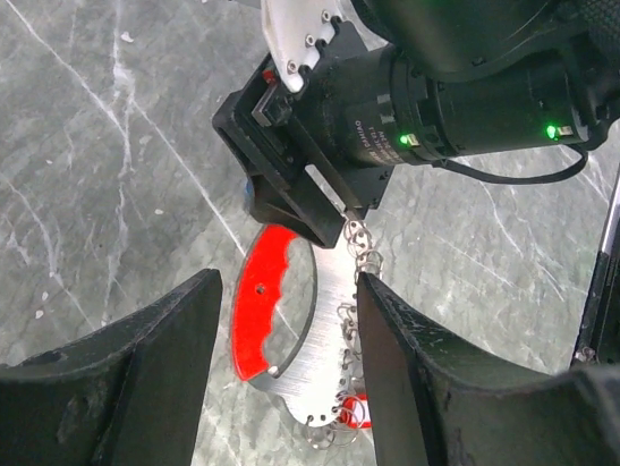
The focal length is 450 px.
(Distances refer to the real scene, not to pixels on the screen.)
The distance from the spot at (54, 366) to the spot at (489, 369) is 0.069 meters.
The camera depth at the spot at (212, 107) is 0.336 meters.
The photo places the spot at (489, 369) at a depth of 0.074 meters.
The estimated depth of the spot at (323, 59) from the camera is 0.209 meters.
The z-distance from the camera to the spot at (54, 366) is 0.067 meters.
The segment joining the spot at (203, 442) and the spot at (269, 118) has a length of 0.195 meters.
